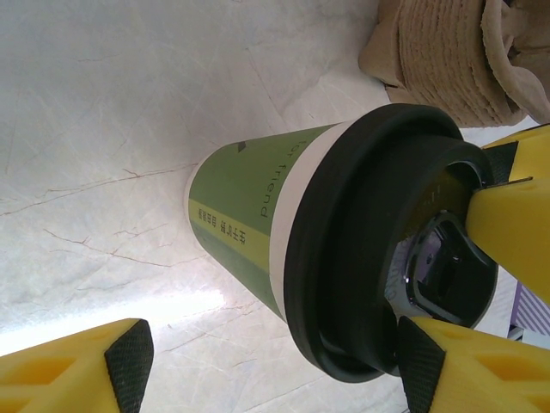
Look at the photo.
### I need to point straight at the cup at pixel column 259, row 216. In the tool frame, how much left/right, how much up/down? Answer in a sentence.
The in-plane displacement from the gripper axis to the cup at pixel column 259, row 216 amounts to 0.4 centimeters left and 2.5 centimeters up.

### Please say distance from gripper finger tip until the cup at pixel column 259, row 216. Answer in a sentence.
The Euclidean distance from the gripper fingertips to the cup at pixel column 259, row 216 is 3.4 centimeters.

